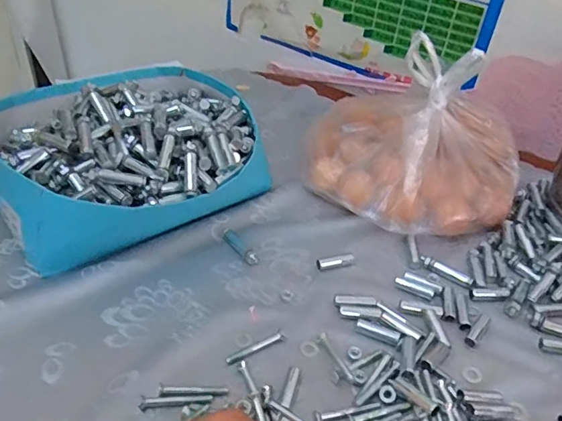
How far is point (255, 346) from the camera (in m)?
0.448
